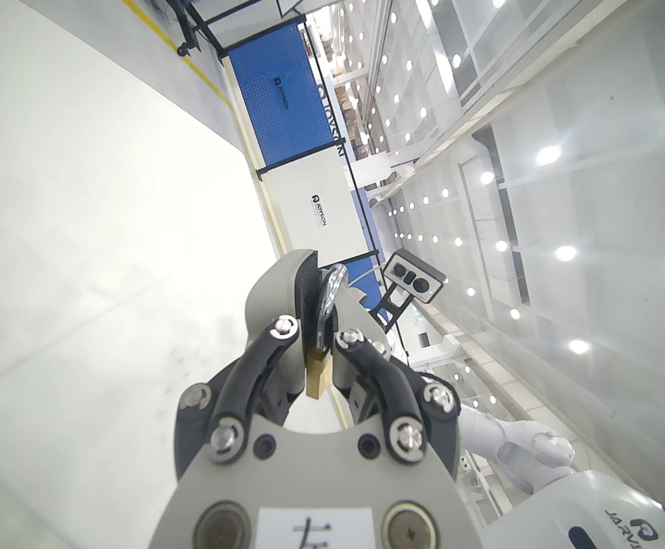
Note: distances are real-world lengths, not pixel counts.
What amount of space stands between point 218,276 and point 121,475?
0.263 metres

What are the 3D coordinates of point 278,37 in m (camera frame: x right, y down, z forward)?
(-0.505, -2.735, 2.709)

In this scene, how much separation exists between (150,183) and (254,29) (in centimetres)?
357.7

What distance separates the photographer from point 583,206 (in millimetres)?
3720

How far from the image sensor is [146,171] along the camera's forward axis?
28.5cm

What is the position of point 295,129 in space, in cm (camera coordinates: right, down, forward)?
(-32.0, -175.5, 294.6)

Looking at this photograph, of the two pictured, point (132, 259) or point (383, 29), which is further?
point (383, 29)

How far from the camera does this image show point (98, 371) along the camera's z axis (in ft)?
0.595

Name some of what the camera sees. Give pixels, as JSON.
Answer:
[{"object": "lock", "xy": [318, 377]}]

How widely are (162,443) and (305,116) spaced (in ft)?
11.052

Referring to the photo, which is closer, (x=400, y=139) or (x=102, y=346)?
(x=102, y=346)

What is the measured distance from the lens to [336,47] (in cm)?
629.8

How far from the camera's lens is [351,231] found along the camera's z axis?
10.097ft

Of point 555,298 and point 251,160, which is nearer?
point 251,160

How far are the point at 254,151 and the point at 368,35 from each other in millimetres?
5895

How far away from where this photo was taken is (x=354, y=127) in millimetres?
7099

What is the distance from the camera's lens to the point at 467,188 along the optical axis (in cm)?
585.9

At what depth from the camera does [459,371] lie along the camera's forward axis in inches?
275.55
